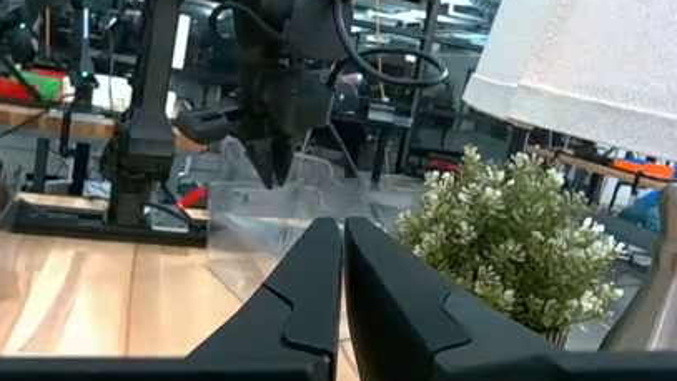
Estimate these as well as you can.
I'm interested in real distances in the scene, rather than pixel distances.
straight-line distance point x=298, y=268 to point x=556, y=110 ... 18.4 centimeters
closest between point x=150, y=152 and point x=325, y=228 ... Point x=325, y=228
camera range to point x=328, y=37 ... 43.9 centimeters
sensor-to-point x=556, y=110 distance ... 23.0 centimeters
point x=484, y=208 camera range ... 42.3 centimeters
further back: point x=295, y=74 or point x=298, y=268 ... Point x=295, y=74
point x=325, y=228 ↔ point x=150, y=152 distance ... 66.9 centimeters
